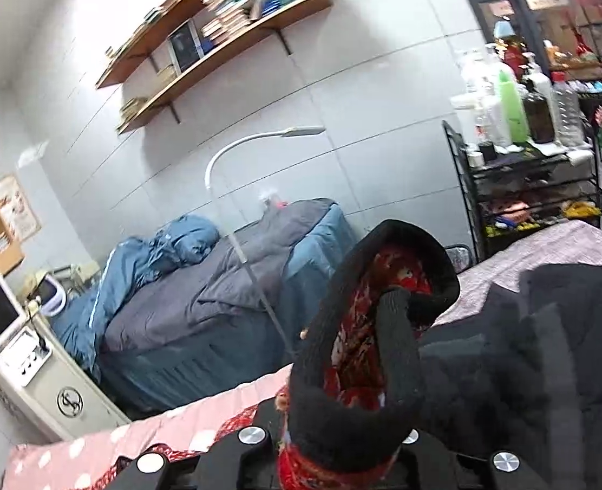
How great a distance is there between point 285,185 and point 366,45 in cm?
76.3

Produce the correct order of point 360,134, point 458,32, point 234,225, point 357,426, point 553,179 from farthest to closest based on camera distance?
point 234,225, point 360,134, point 458,32, point 553,179, point 357,426

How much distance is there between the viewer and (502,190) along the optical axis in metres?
0.65

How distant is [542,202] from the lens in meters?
0.63

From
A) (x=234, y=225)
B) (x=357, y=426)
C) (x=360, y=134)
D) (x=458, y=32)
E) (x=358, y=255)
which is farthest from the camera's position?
(x=234, y=225)

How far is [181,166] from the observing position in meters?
1.78

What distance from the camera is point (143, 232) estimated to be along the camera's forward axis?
2.20 meters

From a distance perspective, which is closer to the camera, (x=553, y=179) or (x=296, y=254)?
(x=553, y=179)

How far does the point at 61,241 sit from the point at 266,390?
112.72 inches

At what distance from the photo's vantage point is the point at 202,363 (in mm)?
1155

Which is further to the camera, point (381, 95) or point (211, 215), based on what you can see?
point (211, 215)

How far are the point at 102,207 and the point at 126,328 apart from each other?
1.32 meters

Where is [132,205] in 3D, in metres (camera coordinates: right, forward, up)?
(-1.172, 2.115, 0.304)

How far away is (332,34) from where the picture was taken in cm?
116.1

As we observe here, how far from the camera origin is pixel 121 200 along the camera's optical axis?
213.8 cm

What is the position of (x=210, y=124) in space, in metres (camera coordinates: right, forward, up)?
(-0.463, 1.584, 0.619)

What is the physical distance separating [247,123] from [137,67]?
0.82 m

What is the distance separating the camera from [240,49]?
1276 millimetres

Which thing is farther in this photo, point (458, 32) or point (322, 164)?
point (322, 164)

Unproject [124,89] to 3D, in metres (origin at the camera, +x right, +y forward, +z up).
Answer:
(-1.068, 1.656, 0.973)

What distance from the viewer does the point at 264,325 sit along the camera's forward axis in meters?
0.99

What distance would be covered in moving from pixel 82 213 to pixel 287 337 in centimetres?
242.0

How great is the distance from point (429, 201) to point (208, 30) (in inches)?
47.88
